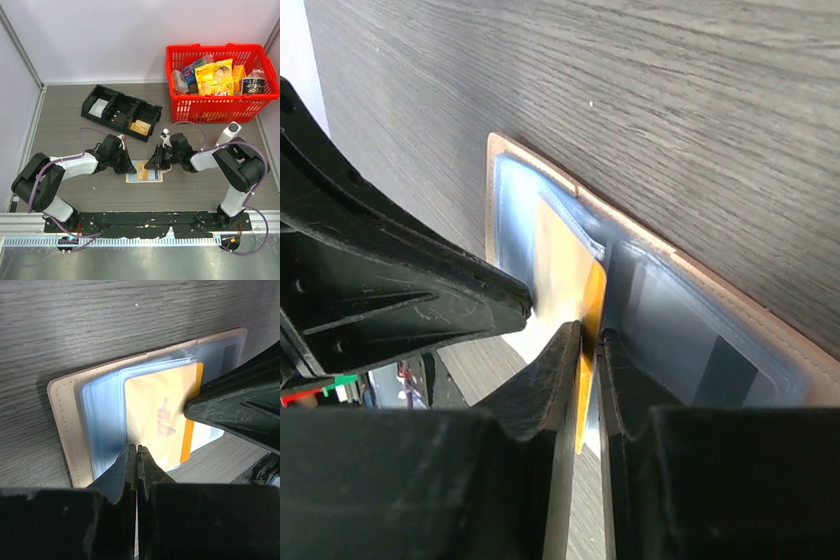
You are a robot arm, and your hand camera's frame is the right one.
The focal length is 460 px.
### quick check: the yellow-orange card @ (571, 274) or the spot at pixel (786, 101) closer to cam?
The closer one is the spot at pixel (786, 101).

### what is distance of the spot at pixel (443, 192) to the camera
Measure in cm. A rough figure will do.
I'd estimate 27cm.

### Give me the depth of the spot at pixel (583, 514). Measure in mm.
Maybe 220mm.

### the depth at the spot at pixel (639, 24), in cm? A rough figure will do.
That's 11cm.

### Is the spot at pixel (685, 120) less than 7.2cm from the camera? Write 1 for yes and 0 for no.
0

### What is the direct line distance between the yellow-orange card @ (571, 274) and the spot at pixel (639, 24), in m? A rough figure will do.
Best guess: 0.08m.

